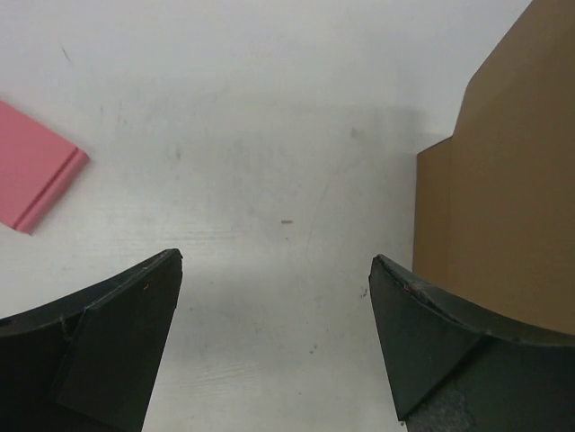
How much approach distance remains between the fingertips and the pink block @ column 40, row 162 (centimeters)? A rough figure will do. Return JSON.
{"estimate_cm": 13}
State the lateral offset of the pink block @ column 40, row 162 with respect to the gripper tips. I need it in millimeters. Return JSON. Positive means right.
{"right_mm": -195}
